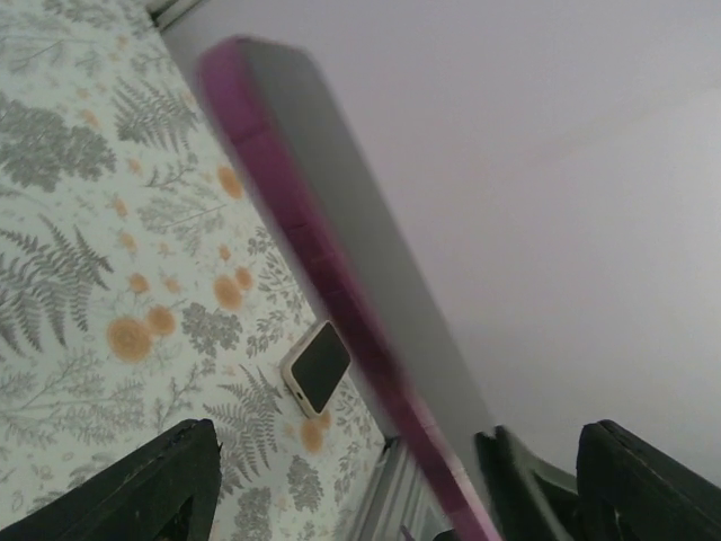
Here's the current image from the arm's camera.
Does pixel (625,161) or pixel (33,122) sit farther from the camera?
That would be pixel (625,161).
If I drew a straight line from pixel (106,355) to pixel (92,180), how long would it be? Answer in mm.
approx 168 mm
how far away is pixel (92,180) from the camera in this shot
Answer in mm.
The depth is 462 mm.
